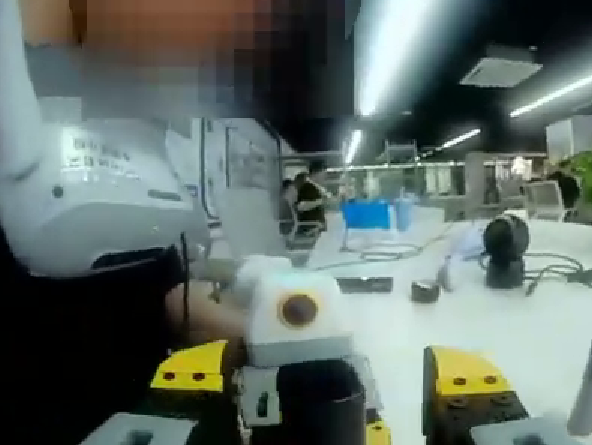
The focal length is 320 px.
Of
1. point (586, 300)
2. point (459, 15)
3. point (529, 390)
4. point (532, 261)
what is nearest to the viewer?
point (529, 390)

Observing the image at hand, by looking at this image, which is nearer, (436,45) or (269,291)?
(269,291)

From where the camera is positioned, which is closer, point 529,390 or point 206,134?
point 529,390

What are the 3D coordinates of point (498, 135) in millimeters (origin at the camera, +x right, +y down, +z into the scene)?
(3292, -1405, 4295)

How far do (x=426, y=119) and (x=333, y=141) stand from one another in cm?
180.8

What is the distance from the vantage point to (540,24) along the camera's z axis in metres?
2.002

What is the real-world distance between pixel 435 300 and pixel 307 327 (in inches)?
15.10

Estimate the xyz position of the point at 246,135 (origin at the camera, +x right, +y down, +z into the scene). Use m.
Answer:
(-0.666, -1.122, 4.017)

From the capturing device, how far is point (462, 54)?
3031mm

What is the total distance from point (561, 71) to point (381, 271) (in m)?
4.286

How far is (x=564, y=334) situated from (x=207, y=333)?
0.451 metres

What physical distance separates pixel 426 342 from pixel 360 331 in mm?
97

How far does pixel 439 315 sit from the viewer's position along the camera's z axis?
442mm

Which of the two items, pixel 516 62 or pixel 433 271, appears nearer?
pixel 433 271

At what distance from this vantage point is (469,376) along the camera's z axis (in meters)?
0.071

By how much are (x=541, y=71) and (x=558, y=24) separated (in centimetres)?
114.9

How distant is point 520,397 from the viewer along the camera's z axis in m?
0.203

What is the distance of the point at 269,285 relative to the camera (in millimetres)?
220

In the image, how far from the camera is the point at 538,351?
0.265 meters

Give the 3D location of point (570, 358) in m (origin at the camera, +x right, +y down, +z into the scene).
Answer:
(0.290, 0.162, 0.226)

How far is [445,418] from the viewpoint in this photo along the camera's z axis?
5.7cm

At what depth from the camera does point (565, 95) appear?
3.023 meters

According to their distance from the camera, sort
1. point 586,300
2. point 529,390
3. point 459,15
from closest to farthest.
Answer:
point 529,390 < point 586,300 < point 459,15
